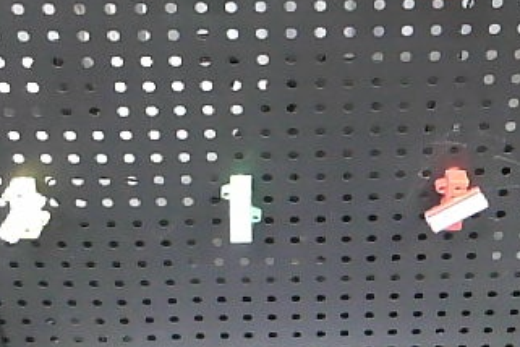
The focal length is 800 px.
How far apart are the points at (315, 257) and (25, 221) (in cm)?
17.5
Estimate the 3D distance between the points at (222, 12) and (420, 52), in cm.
10.9
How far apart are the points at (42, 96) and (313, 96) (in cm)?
15.0
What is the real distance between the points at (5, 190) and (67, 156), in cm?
4.7
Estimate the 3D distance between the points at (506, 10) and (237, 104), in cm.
15.7
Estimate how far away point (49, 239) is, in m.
0.491
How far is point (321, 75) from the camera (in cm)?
44.2
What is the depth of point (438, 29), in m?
0.431
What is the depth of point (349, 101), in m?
0.450
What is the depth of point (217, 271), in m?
0.502
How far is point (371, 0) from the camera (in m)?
0.424
